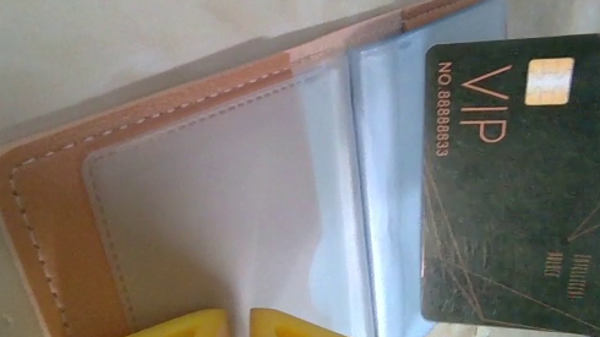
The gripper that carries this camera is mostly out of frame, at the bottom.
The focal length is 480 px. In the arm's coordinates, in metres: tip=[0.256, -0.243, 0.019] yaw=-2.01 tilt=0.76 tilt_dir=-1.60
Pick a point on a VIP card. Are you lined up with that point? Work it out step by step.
VIP card: pixel (519, 189)
Going straight down, the gripper lands at: (215, 320)
Gap right in the image ≈ 0.075 m
Gap up in the image ≈ 0.021 m
Image right, in the arm's axes = (cos(yaw), sin(yaw)) = (cos(-2.01), sin(-2.01)) = (-0.425, -0.905)
Image up, in the arm's axes = (-sin(yaw), cos(yaw)) = (0.905, -0.425)
Move = gap right * image right + gap up * image up = 0.075 * (-0.425, -0.905) + 0.021 * (0.905, -0.425) = (-0.013, -0.077) m
Target = tip + move = (0.256, -0.243) + (-0.013, -0.077) = (0.243, -0.320) m
Distance to move = sqrt((-0.013)^2 + (-0.077)^2) = 0.078 m
Lined up (within 0.02 m)? 0.078 >= 0.02, so no
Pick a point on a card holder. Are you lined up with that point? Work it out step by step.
Card holder: pixel (213, 183)
Going straight down, the gripper lands at: (215, 320)
Gap right in the image ≈ 0.000 m
Gap up in the image ≈ 0.029 m
Image right, in the arm's axes = (cos(yaw), sin(yaw)) = (cos(-2.01), sin(-2.01)) = (-0.425, -0.905)
Image up, in the arm's axes = (-sin(yaw), cos(yaw)) = (0.905, -0.425)
Move = gap right * image right + gap up * image up = 0.000 * (-0.425, -0.905) + 0.029 * (0.905, -0.425) = (0.026, -0.012) m
Target = tip + move = (0.256, -0.243) + (0.026, -0.012) = (0.282, -0.255) m
Distance to move = sqrt(0.026^2 + (-0.012)^2) = 0.029 m
Lined up (within 0.02 m)? 0.029 >= 0.02, so no
